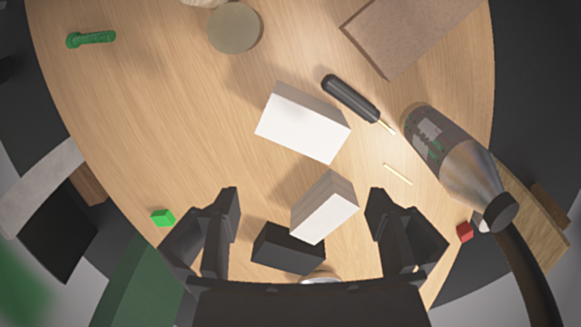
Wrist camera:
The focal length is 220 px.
How much more forward travel do the fingers need to be level with the screwdriver at (352, 100) in cm? Return JSON. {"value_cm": 10.7}
How much more forward travel do the fingers need to be level with the block at (303, 123) in cm? Return JSON. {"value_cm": 7.1}
How much more forward travel do the fingers need to be level with the block at (323, 207) in cm? Return JSON. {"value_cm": 8.2}
How much more forward travel do the fingers need to be level with the box at (286, 251) in cm? Return JSON. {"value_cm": 9.6}
How much more forward travel do the fingers need to be level with the box at (402, 30) in cm? Return JSON. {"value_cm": 8.9}
How much more forward travel do the fingers need to be level with the cylinder at (234, 28) in cm? Return JSON. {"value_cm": 9.8}
